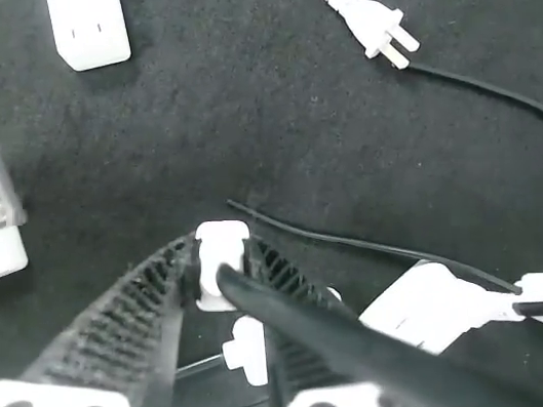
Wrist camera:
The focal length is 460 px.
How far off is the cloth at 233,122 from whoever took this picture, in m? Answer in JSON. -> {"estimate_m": 0.222}
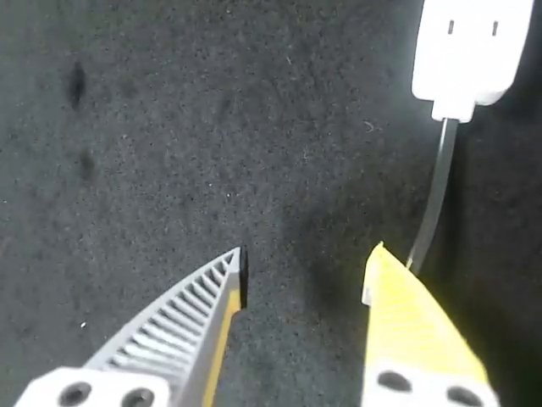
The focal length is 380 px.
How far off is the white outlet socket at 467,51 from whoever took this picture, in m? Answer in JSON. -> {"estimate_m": 0.115}
